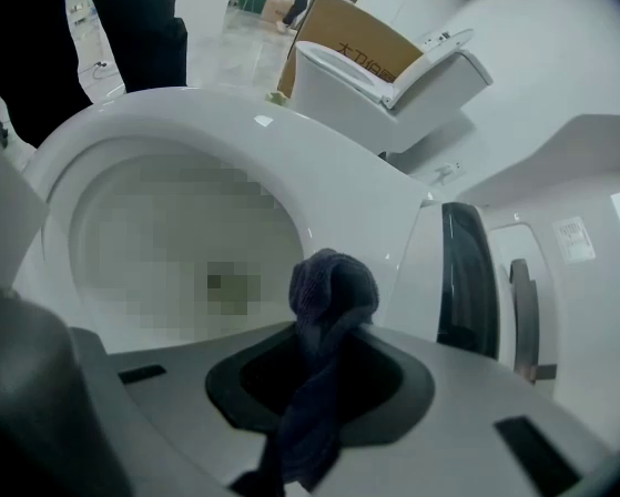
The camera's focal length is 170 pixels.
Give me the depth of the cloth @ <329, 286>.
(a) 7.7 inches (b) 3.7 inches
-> b
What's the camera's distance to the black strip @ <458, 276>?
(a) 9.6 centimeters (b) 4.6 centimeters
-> a
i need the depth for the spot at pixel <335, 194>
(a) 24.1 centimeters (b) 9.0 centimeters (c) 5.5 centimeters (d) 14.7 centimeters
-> d
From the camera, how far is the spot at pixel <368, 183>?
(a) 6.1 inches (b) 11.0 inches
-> a
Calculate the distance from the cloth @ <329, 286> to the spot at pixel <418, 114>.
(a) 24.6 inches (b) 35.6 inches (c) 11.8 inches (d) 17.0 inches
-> a
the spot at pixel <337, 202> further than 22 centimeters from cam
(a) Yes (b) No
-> b
